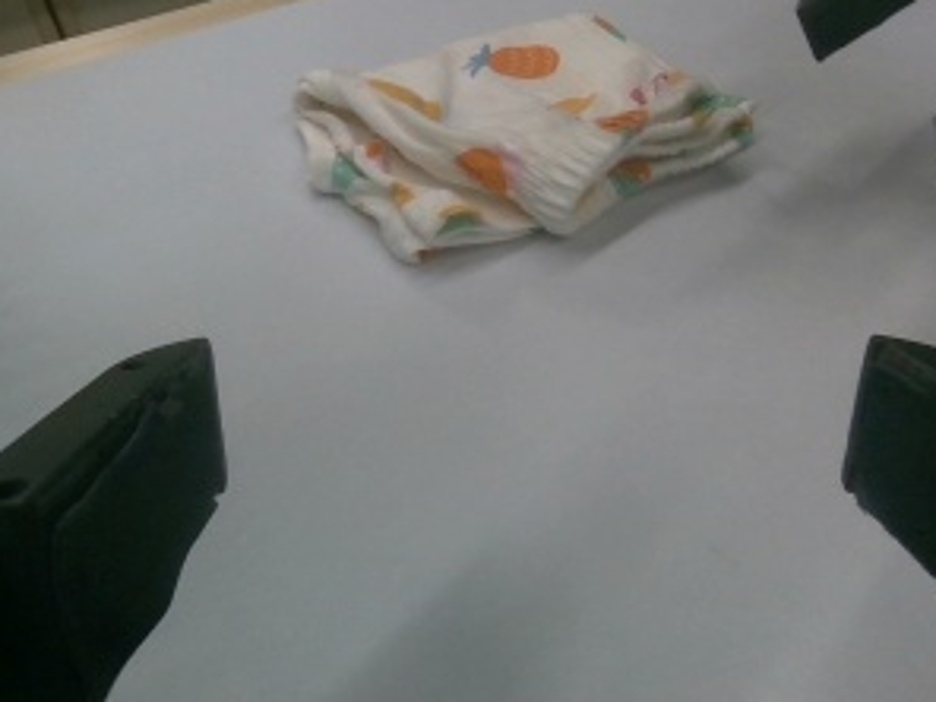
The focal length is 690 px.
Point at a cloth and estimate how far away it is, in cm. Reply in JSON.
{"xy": [482, 140], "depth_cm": 22.2}
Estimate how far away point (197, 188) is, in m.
0.260
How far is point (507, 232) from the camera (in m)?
0.224
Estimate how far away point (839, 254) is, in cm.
22.4
